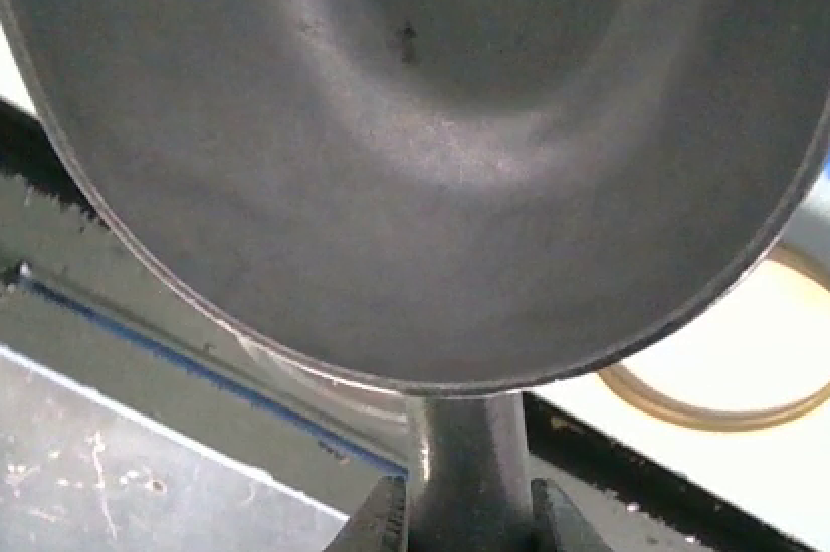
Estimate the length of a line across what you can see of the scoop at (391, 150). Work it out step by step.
Real size ≈ 7.5 cm
Opposite edges: (57, 150), (826, 150)
Apparent size = 826 - 57 = 769 px
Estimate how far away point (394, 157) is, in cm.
11.3
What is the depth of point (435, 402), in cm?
11.0
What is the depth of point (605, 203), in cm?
10.1
